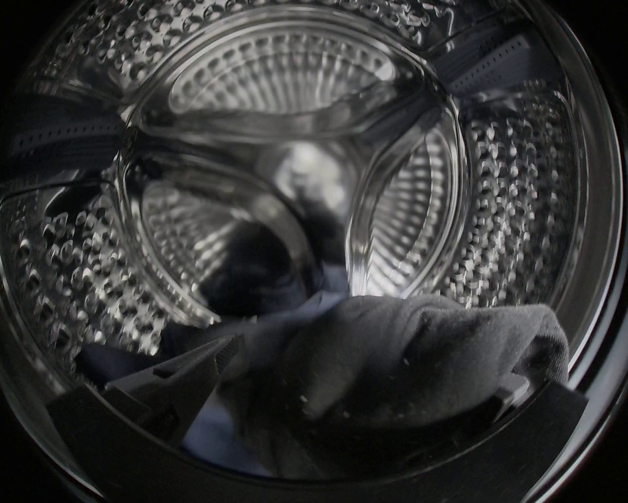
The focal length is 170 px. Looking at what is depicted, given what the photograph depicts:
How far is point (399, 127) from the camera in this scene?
156 millimetres

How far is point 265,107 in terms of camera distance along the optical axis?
0.132 metres

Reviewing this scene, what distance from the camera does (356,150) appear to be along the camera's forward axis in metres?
0.153

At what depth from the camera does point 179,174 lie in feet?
0.502

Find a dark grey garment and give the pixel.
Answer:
(405,353)

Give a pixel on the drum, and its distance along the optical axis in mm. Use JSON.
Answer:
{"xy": [294, 130], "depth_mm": 142}

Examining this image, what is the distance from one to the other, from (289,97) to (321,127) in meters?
0.045

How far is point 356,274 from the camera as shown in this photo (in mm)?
206

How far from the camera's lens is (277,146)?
146 mm

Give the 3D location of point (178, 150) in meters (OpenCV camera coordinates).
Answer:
(-0.151, -0.112, 0.140)

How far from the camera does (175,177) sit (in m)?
0.155

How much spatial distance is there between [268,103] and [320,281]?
20.0 cm

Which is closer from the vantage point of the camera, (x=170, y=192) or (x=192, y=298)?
(x=170, y=192)

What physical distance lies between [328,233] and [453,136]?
263 millimetres

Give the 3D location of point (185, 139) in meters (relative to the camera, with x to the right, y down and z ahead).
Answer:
(-0.139, -0.121, 0.136)

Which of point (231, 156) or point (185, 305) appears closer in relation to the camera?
point (231, 156)

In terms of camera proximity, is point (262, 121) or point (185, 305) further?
point (185, 305)

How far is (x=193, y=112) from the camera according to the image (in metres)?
0.127

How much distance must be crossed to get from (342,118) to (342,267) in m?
0.162
